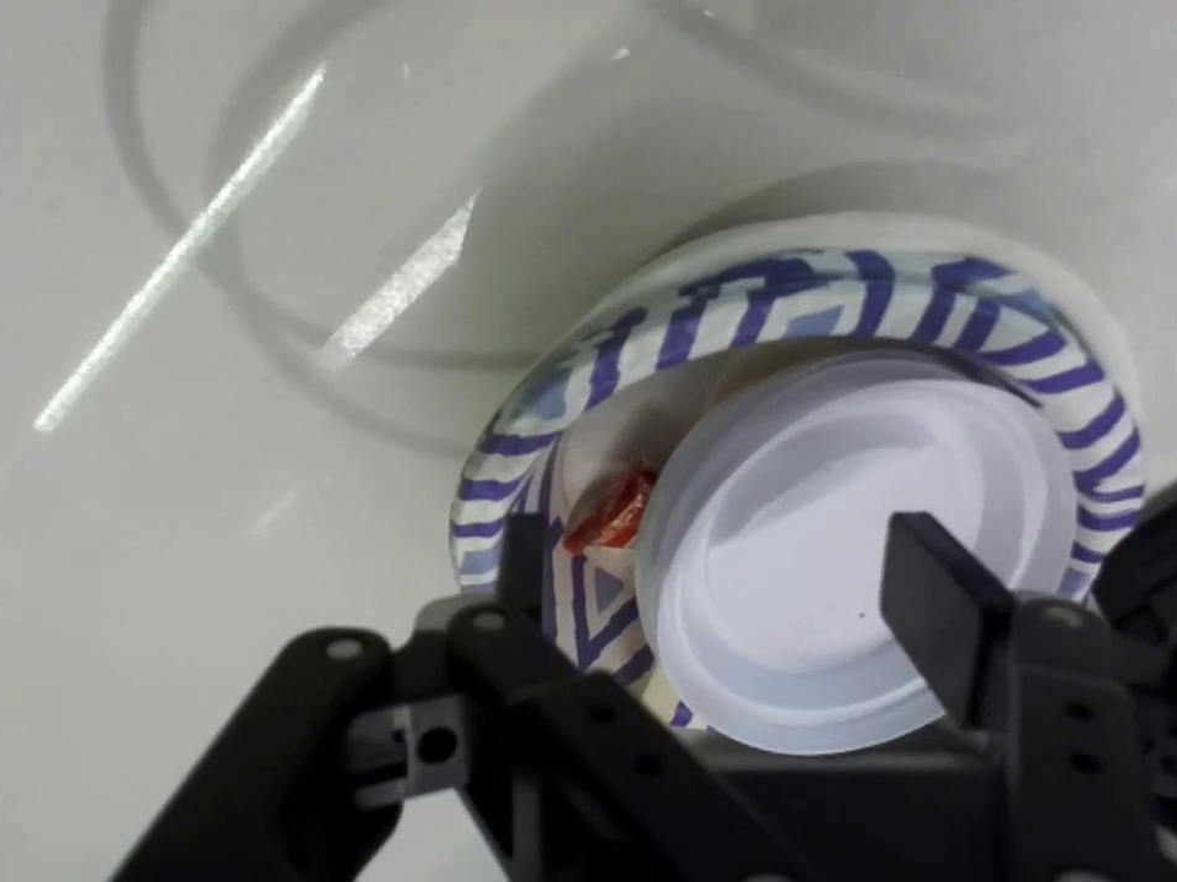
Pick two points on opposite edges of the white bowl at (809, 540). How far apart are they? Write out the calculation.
Actual size ≈ 9.6 cm
Edge pixels: (643, 611), (1073, 497)
Apparent size = √((1073 − 643)² + (611 − 497)²) = 445 px
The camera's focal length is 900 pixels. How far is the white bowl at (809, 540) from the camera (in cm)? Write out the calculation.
Distance = focal length × actual size / apparent size = 900 × 9.6 / 445 = 19.4 cm
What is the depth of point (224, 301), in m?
0.223
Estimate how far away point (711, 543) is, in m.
0.198
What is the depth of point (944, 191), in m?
0.215
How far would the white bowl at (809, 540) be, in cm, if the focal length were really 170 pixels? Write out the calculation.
Distance = focal length × actual size / apparent size = 170 × 9.6 / 445 = 3.7 cm
